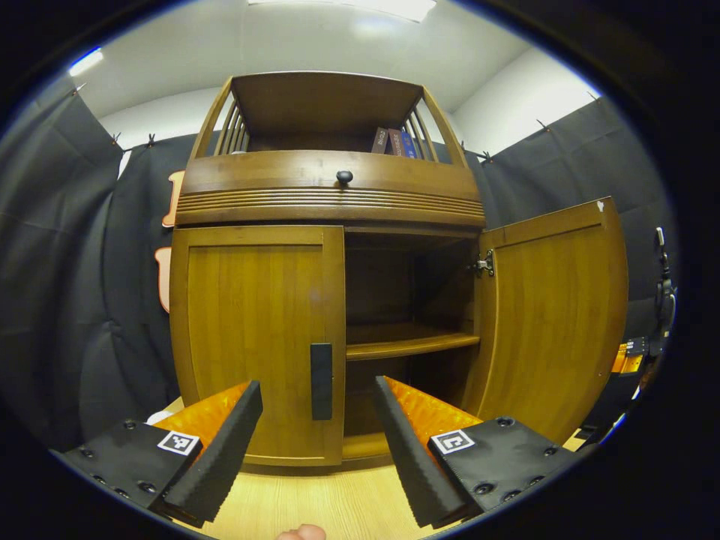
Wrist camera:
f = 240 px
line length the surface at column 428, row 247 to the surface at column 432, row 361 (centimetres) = 32.8
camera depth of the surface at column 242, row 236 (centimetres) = 32.2
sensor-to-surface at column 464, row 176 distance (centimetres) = 42.0
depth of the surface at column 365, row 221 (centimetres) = 36.9
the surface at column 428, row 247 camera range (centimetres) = 57.2
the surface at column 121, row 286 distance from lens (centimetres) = 60.8
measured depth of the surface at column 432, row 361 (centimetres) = 56.6
